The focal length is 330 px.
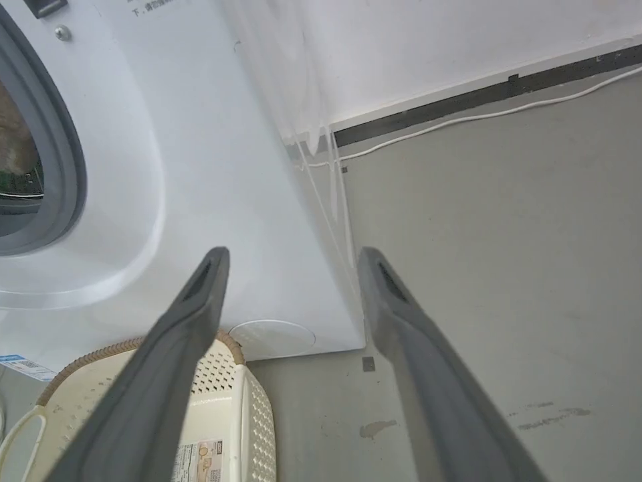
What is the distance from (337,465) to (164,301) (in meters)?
0.284

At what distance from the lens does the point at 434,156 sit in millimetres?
708

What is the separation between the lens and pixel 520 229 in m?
0.543

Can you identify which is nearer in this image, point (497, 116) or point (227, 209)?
point (227, 209)

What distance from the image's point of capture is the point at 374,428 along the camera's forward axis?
16.28 inches

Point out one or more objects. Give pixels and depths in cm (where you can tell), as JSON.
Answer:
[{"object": "white cable", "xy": [500, 111]}, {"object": "washing machine", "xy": [206, 167], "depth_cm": 22.2}, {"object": "basket", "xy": [233, 402], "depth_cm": 30.4}]

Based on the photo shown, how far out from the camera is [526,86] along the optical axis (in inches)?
28.53

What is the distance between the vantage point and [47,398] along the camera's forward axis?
1.241ft

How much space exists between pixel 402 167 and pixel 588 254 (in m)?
0.350

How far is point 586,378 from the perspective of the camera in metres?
0.394

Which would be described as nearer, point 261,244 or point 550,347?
point 261,244

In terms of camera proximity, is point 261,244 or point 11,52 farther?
point 261,244

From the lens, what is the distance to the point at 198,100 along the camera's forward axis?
18.7 cm

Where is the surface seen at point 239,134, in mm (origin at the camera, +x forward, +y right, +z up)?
(205, -52, 68)

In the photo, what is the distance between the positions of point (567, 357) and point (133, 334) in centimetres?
53.7

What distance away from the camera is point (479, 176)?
63.7 centimetres

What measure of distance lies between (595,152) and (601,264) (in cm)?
23.8

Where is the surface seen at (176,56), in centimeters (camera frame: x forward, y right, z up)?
(16.8, -7.9, 10.1)
